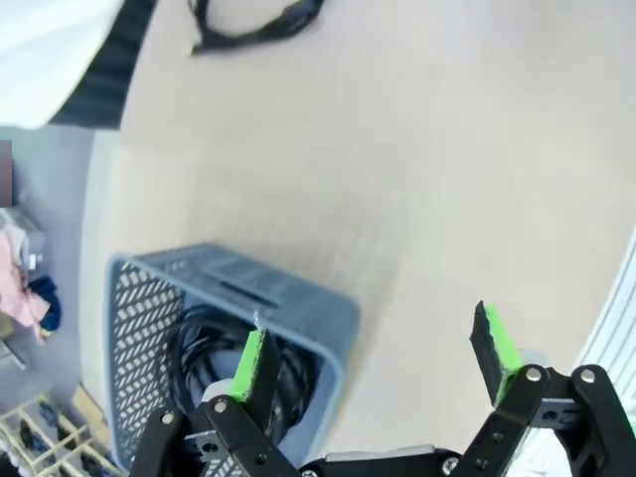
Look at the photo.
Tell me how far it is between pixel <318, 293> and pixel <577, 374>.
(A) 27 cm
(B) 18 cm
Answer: (A) 27 cm
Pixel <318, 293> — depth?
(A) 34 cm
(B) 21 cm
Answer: (A) 34 cm
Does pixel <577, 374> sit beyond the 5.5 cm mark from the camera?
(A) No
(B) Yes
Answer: (B) Yes
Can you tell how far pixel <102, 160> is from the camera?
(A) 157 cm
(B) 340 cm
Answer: (A) 157 cm
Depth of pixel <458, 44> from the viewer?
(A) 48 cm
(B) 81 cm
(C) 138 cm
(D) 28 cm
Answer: (D) 28 cm
